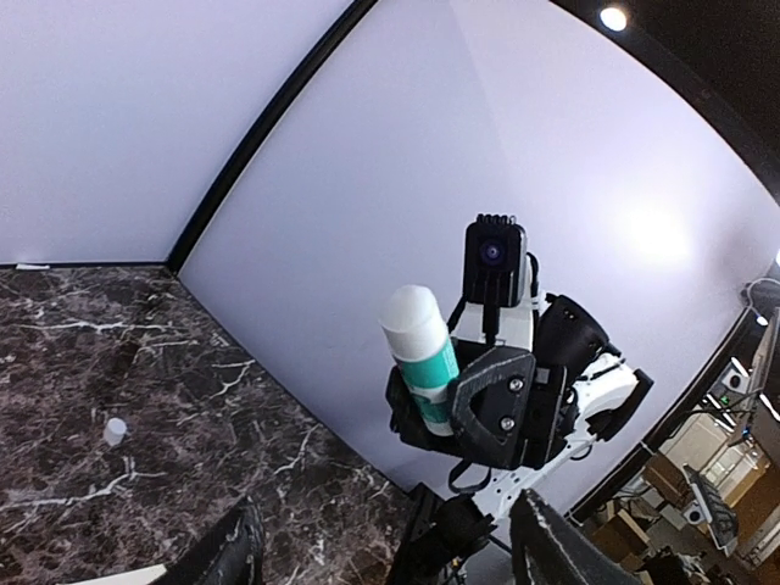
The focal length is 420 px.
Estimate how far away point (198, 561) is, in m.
0.06
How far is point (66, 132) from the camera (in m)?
0.45
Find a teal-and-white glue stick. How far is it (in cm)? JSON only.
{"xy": [412, 323], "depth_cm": 14.0}
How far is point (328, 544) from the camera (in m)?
0.50
